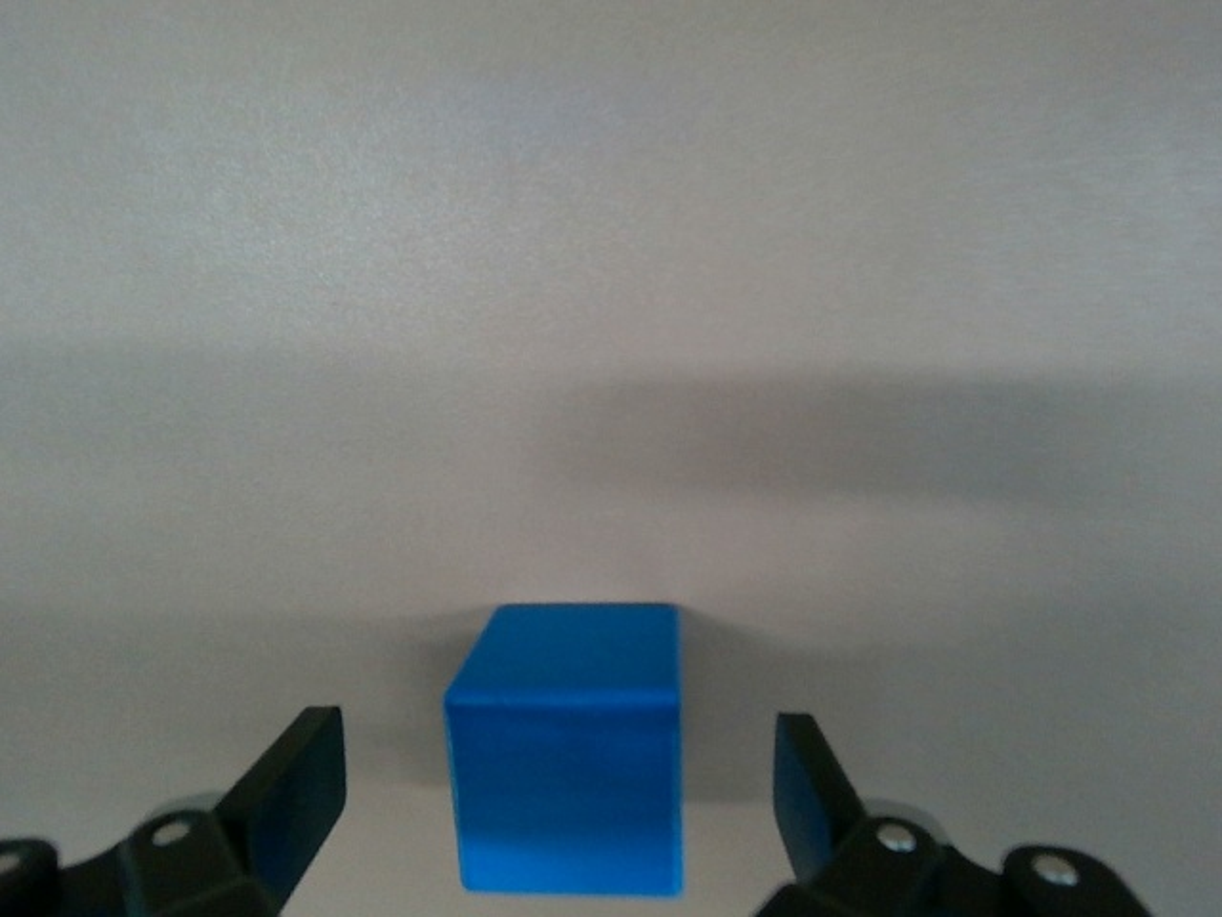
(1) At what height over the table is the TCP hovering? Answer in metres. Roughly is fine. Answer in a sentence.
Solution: To bring its tips level with the table, the hand must descend 0.04 m.
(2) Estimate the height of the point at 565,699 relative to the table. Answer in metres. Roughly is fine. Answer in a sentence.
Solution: Measured up from the table, the point at 565,699 is at 0.04 m.
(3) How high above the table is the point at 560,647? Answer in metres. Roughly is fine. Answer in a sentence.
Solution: Measured up from the table, the point at 560,647 is at 0.02 m.
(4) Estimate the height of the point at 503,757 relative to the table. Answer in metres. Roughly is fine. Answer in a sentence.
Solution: Measured up from the table, the point at 503,757 is at 0.05 m.
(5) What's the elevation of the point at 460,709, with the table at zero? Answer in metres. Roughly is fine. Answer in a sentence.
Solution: Measured up from the table, the point at 460,709 is at 0.05 m.
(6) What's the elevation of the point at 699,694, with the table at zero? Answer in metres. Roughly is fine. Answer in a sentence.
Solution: Relative to the table, the height of the point at 699,694 is 0.00 m.
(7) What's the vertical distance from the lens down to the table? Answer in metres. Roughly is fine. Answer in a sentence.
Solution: The camera is 0.19 m above the table.
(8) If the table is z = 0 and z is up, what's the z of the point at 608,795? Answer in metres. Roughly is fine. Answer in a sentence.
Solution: Measured up from the table, the point at 608,795 is at 0.05 m.
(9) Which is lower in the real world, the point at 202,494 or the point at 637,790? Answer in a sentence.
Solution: Of the point at 202,494 and the point at 637,790, the point at 202,494 is lower.
